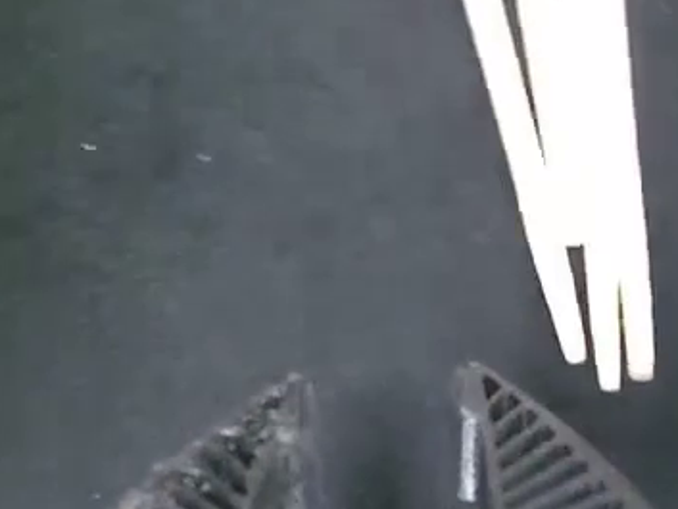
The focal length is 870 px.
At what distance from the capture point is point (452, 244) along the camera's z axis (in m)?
0.157

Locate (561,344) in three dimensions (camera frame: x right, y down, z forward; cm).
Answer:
(4.2, 1.7, 16.2)

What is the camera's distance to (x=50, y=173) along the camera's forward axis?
146mm

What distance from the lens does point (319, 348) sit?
15.6cm

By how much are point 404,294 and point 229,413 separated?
0.124 ft

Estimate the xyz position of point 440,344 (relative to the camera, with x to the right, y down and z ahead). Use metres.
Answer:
(0.019, 0.017, 0.160)

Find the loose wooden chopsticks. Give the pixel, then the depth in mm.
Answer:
[569,131], 158 mm

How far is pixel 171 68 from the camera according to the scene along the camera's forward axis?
14.7 centimetres

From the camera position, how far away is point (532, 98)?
0.156 meters

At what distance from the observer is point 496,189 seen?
15.7 cm

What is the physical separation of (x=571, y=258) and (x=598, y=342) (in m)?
0.017

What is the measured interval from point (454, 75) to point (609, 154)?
0.108 feet

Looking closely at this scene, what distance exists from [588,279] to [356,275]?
0.145 feet

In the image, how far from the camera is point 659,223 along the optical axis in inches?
6.39

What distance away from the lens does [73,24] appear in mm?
145
